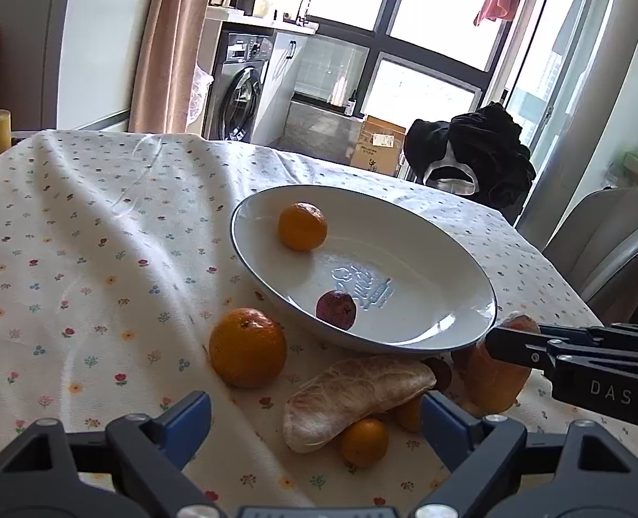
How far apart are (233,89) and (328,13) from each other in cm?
136.5

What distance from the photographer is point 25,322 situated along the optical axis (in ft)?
0.645

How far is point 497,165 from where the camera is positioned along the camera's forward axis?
1.182 m

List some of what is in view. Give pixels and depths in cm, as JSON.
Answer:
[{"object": "grey chair", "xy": [612, 242], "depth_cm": 99.1}, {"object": "orange fruit segment", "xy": [495, 379], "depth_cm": 22.8}, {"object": "pale segment", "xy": [355, 395], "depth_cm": 20.0}, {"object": "small dark red fruit", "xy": [336, 309], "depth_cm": 25.5}, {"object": "white plate", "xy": [432, 275], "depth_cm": 34.9}]

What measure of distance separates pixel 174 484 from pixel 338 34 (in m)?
3.003

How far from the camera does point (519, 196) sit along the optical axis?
1.252 metres

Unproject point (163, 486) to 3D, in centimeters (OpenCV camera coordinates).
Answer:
(-2.8, 4.0, 6.1)

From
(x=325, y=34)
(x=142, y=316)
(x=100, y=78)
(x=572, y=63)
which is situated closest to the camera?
(x=142, y=316)

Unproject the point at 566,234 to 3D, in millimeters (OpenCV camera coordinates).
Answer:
(832, -101, 1189)

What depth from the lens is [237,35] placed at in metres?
1.543

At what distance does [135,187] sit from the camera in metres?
0.370

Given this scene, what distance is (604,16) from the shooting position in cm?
96.8

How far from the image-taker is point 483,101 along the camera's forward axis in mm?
2547

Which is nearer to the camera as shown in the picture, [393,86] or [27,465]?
[27,465]

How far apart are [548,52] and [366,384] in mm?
2351

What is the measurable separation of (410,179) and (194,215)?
1.124 metres

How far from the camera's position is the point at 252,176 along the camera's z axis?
1.512 feet

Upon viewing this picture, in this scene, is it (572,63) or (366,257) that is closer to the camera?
(366,257)
